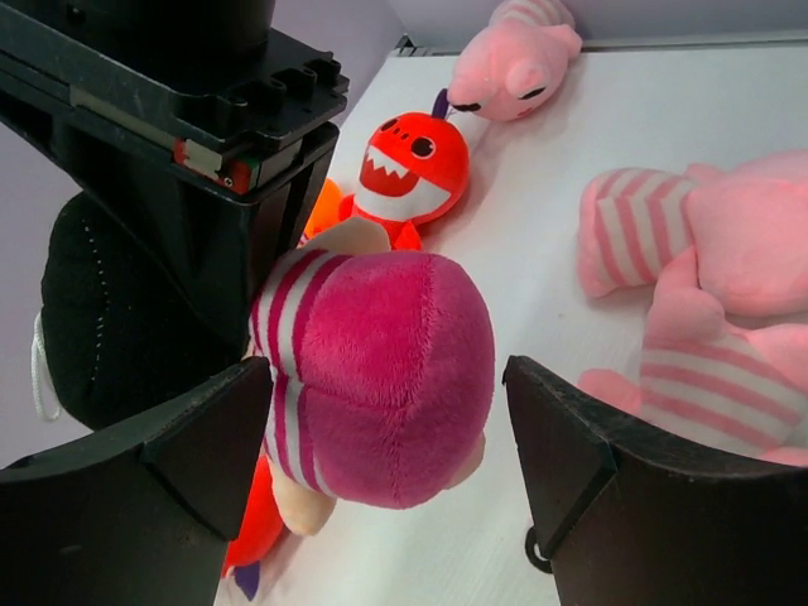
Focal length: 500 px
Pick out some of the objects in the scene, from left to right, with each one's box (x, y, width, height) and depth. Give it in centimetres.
- red shark plush toy: [338, 93, 132, 157], 46.6 cm
- light pink plush toy: [448, 0, 134, 121], 46.5 cm

